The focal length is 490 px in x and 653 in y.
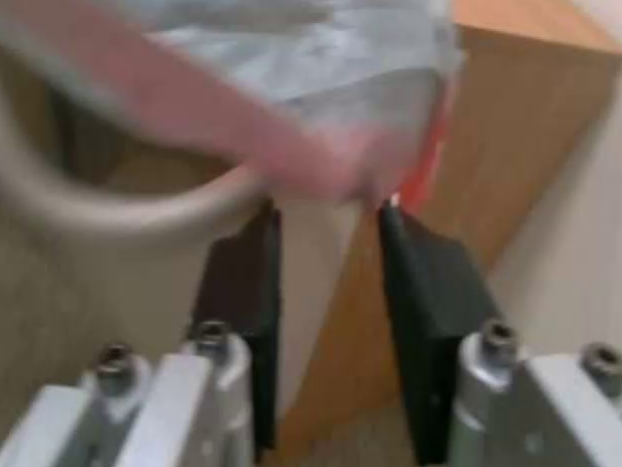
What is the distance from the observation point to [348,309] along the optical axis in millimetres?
442

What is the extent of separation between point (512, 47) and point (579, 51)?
0.119m

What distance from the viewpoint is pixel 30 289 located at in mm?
554

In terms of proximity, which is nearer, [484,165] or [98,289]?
[484,165]

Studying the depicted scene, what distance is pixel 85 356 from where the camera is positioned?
54.5cm

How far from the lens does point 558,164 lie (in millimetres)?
571

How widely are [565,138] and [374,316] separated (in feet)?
0.835

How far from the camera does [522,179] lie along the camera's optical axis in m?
0.529

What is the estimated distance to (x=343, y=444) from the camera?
0.657 metres

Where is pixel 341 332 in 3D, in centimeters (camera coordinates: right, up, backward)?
(2.7, -7.0, -46.3)

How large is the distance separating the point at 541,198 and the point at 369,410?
30.9cm

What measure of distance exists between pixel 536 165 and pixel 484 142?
0.144 meters

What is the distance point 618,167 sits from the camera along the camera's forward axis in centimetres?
53.7

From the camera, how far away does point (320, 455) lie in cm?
63.3

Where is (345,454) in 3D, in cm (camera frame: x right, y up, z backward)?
(4.4, -22.0, -65.0)

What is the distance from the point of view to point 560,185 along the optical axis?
58.3 centimetres

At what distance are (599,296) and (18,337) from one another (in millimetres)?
657

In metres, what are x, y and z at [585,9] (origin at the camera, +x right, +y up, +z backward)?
(0.297, 0.183, -0.536)

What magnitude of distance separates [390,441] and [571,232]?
12.29 inches
